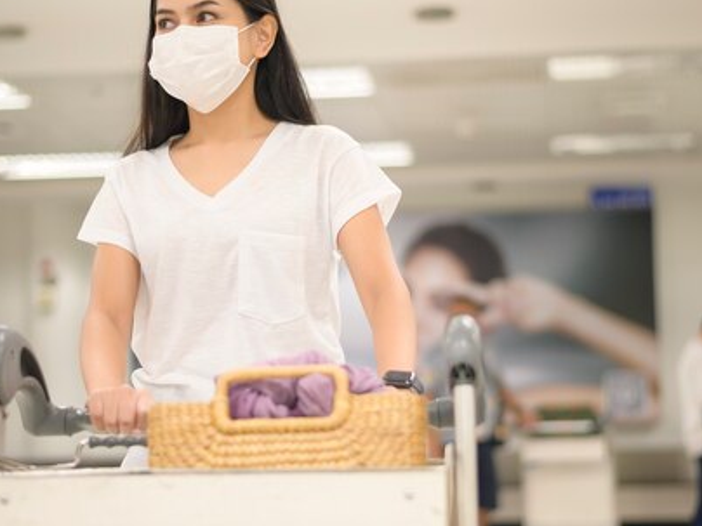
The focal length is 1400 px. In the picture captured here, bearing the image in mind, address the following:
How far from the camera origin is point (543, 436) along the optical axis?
9210mm

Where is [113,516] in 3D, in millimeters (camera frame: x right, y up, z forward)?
(-242, -259, 1431)

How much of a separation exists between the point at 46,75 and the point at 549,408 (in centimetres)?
414

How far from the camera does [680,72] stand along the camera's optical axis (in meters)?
10.2

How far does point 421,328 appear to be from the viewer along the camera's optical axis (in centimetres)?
1471

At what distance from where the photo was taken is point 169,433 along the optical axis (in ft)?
4.80

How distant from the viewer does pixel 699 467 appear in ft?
31.0

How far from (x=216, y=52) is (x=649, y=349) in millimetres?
12912

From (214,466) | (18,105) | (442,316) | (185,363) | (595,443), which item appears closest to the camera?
(214,466)

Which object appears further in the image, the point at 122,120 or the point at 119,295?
the point at 122,120

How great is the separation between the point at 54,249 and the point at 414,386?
13.8 metres

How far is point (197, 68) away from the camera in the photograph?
187cm

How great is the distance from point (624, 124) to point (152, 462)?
10992 millimetres

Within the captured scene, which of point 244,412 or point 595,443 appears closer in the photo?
point 244,412

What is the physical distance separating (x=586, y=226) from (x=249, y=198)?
511 inches

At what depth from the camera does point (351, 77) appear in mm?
10235

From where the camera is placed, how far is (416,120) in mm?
11916

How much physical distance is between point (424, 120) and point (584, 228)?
3320 millimetres

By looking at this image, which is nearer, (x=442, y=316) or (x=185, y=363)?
(x=185, y=363)

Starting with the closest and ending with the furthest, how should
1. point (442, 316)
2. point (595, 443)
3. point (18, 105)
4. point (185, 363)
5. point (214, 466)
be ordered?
point (214, 466) → point (185, 363) → point (595, 443) → point (18, 105) → point (442, 316)

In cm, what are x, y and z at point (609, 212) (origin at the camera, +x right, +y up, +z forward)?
(270, 53, 1461)

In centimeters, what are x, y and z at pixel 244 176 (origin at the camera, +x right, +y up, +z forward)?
(-14, 12, 187)

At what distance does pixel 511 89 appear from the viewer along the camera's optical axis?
1073 cm
